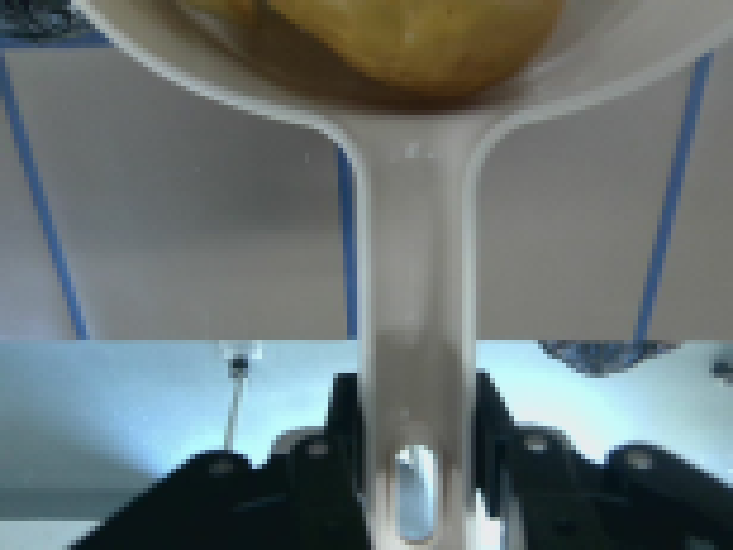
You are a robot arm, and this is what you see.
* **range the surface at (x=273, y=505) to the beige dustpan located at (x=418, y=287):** 0.06 m.
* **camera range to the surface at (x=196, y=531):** 0.09 m.
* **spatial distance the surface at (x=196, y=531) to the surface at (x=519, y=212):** 0.34 m.
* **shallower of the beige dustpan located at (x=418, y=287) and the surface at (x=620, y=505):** The surface at (x=620, y=505).
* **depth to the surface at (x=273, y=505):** 0.10 m.
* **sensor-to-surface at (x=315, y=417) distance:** 1.46 m.
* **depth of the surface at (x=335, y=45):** 0.16 m.
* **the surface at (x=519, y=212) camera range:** 0.39 m.
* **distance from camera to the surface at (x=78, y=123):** 0.38 m.
